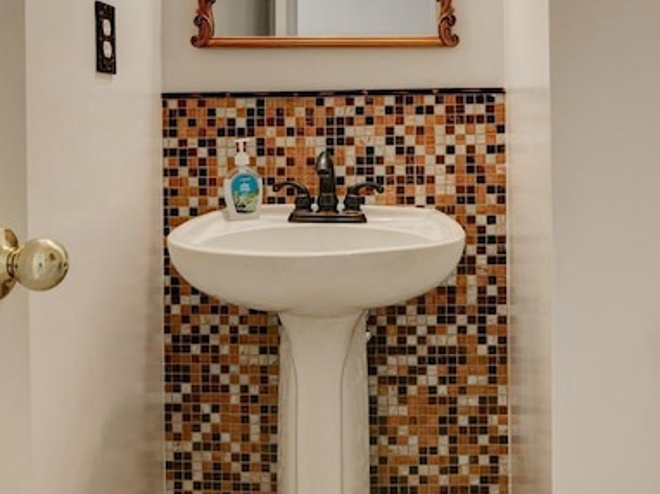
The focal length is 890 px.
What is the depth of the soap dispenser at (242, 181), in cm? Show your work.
Endpoints: (241, 143), (240, 218)
Real span ≈ 17.0 cm
Span in the image = √((241 - 240)² + (218 - 143)²) = 75 px
Distance from the camera = focal length × real span / span in the image = 890 × 17.0 / 75 = 201.7 cm
